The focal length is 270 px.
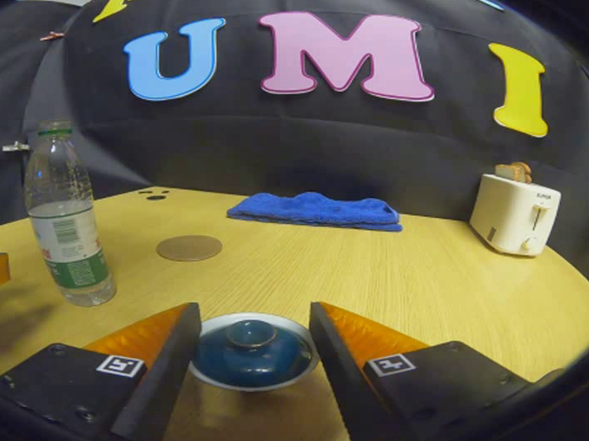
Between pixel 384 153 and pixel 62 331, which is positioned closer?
pixel 62 331

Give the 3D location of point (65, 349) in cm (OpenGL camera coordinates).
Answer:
(-8.2, -5.8, -5.9)

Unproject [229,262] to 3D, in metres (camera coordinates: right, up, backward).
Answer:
(-0.089, -0.068, -0.359)

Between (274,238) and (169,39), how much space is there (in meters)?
0.677

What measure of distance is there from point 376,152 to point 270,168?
262mm

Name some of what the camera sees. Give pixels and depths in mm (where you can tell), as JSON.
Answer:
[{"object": "folded blue towel", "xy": [316, 210], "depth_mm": 562}, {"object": "round brown coaster", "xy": [189, 246], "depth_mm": 394}, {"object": "bottle", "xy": [66, 227], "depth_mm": 174}, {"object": "white toaster", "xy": [514, 214]}]

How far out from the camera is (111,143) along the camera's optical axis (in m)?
0.688

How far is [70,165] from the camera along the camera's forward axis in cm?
16.5

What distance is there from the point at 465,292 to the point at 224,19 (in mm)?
811

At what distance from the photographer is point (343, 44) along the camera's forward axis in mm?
459

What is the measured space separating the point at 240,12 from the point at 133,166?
2.053ft

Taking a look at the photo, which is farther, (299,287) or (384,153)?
(384,153)

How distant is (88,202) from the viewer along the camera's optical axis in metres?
0.193

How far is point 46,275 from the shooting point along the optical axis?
24.3 centimetres

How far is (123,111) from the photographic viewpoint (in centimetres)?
62.5

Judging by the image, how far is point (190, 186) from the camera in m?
0.725

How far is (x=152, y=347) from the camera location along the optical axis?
0.086 m

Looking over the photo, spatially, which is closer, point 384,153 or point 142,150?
point 384,153
